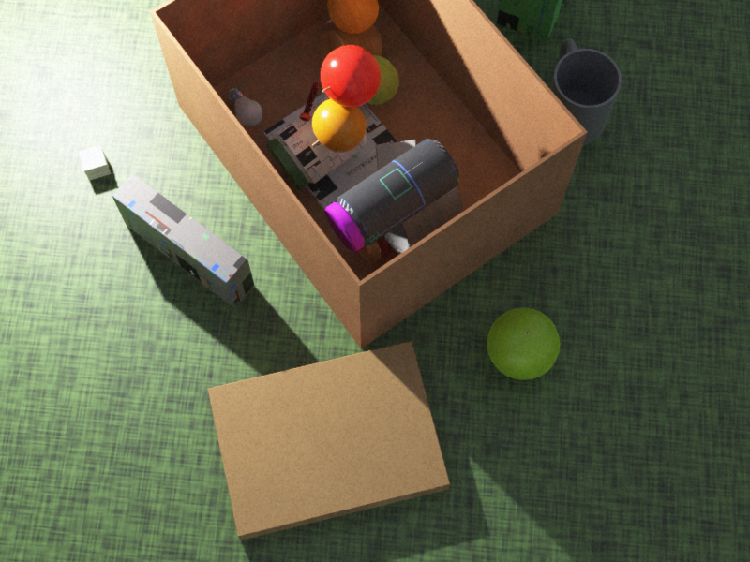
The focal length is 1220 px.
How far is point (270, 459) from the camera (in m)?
1.38
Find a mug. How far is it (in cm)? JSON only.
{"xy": [586, 86], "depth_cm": 155.2}
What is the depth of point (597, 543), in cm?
137.4
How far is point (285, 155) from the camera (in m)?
1.45
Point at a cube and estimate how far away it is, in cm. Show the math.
Pixel: (94, 162)
Opposite edges: (90, 148), (99, 177)
Size in pixels = √((99 − 90)² + (177 − 148)²) = 30 px
Actual size ≈ 3.8 cm
Depth = focal length × actual size / size in pixels = 1220 × 3.8 / 30 = 154.5 cm
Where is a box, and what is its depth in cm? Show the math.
Pixel: (327, 440)
Opposite edges: (223, 464), (431, 413)
Size in pixels = √((431 − 223)² + (464 − 413)²) = 214 px
Actual size ≈ 24.2 cm
Depth = focal length × actual size / size in pixels = 1220 × 24.2 / 214 = 138.0 cm
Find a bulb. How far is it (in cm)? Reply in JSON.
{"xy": [246, 109], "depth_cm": 152.0}
